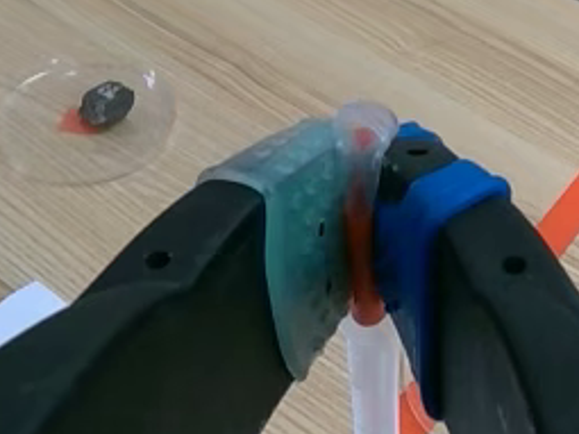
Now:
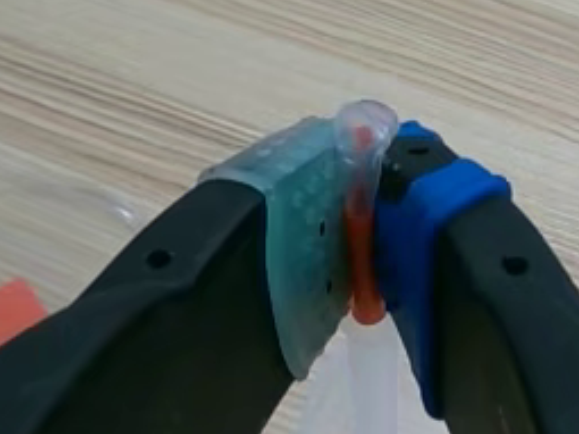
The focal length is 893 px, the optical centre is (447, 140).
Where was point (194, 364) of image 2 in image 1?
on the gripper
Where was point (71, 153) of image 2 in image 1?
out of view
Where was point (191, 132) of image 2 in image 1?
out of view
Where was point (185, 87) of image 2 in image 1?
out of view
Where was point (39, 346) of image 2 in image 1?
on the gripper
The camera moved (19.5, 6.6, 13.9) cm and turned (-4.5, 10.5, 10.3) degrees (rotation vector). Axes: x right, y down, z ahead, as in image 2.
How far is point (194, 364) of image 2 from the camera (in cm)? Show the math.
Same point in image 1: it moves with the camera, so can't triangulate
Depth ≈ 8.7 cm
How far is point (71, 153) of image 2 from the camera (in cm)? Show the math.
Same point in image 1: out of view, so can't triangulate
Depth ≈ 30.1 cm
